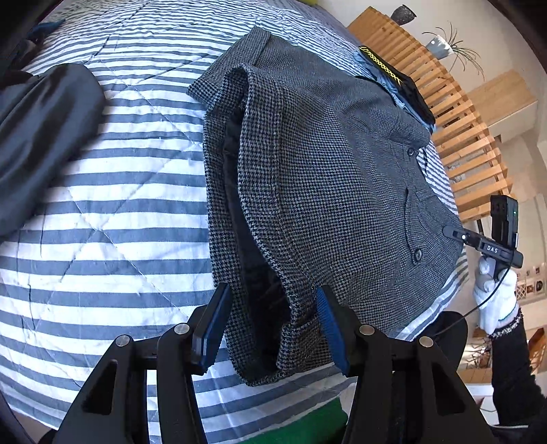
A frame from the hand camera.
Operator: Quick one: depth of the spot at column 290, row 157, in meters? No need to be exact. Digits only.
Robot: 0.15
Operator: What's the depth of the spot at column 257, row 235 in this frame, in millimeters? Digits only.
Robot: 123
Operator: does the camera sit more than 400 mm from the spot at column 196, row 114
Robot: no
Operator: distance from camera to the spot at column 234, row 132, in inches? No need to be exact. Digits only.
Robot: 6
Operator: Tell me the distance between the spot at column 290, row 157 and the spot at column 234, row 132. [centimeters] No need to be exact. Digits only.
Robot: 5
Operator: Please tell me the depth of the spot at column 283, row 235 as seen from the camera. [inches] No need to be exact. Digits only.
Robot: 5
